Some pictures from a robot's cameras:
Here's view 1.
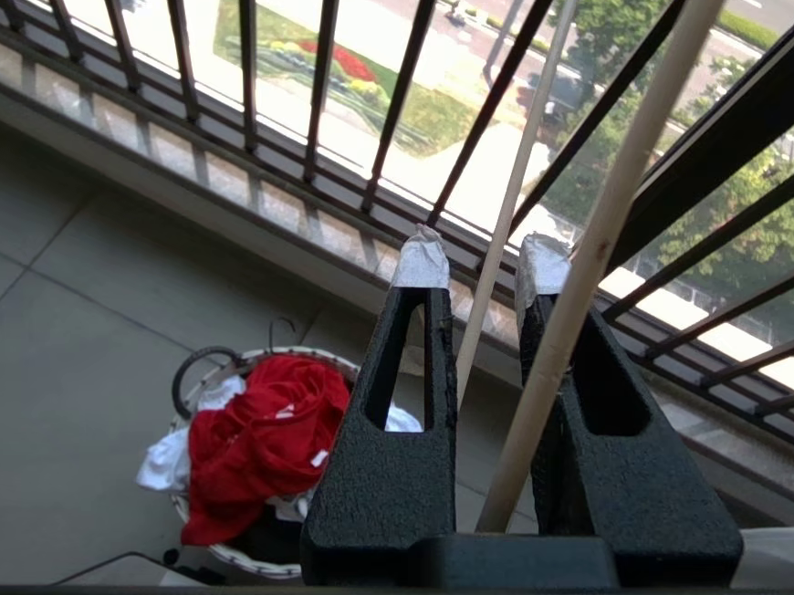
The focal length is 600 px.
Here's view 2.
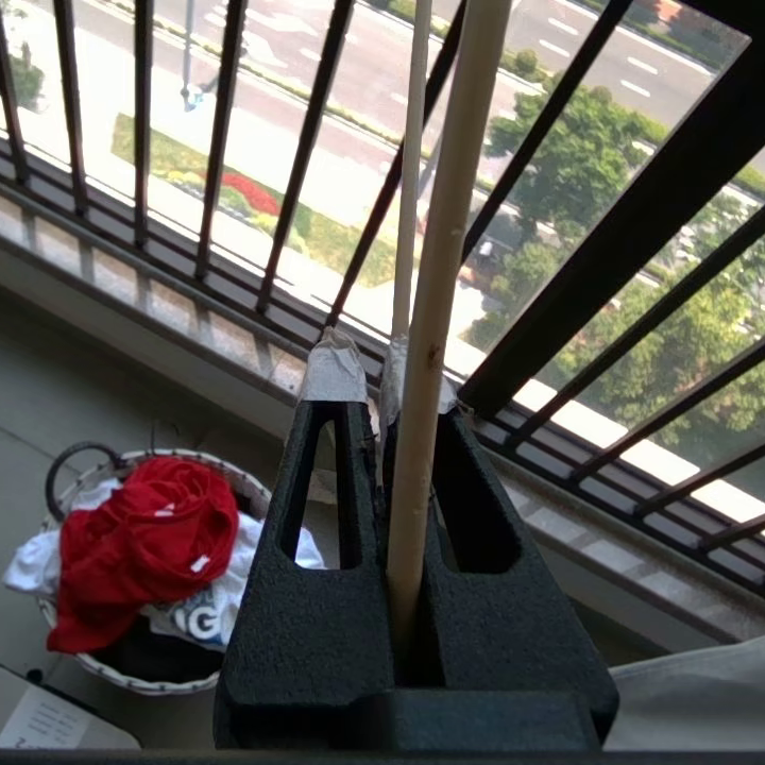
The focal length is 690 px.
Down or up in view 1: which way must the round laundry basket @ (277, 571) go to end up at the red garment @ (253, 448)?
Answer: Up.
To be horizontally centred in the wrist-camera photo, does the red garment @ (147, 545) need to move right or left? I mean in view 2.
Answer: Right.
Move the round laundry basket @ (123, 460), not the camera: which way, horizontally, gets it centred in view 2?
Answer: Right.
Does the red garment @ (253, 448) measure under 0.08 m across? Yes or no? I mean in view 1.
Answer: No.
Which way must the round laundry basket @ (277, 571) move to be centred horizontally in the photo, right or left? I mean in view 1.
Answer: Right.
